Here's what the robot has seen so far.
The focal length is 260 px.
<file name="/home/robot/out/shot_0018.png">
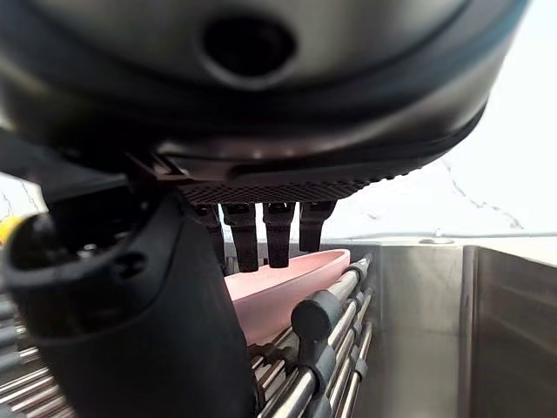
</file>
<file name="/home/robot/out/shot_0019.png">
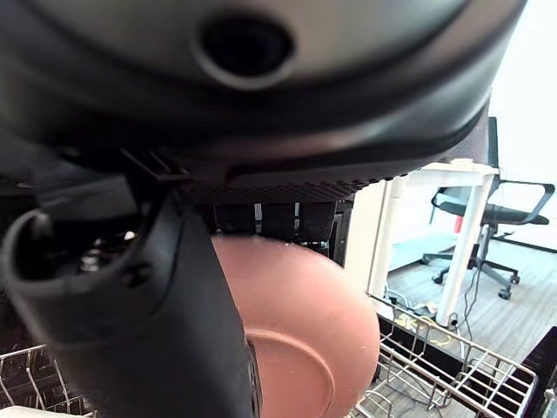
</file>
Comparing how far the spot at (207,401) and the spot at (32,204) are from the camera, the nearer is the spot at (207,401).
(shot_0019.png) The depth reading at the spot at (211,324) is 67mm.
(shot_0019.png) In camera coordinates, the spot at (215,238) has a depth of 112mm.
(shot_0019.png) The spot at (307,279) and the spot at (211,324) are 55mm apart.
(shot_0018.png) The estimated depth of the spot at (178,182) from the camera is 64mm.
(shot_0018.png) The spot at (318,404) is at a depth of 96mm.
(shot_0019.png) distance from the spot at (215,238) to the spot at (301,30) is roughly 84mm
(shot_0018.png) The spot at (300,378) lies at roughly 95mm from the camera.
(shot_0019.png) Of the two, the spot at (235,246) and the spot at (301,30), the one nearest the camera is the spot at (301,30).
